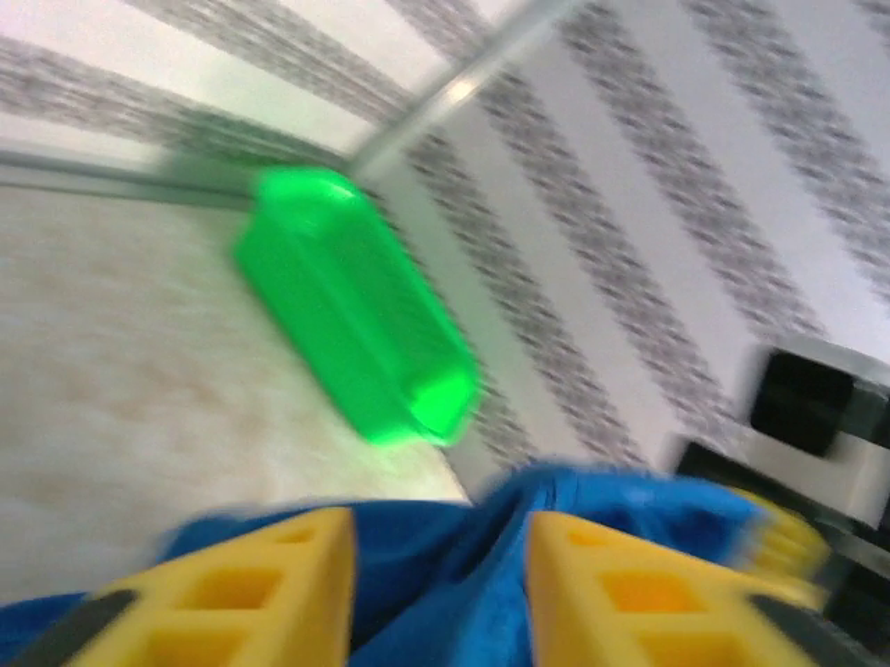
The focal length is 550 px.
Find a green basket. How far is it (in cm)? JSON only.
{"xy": [351, 264], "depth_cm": 82.7}
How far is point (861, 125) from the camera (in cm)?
61.7
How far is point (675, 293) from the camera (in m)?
0.717
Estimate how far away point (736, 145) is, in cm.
66.6
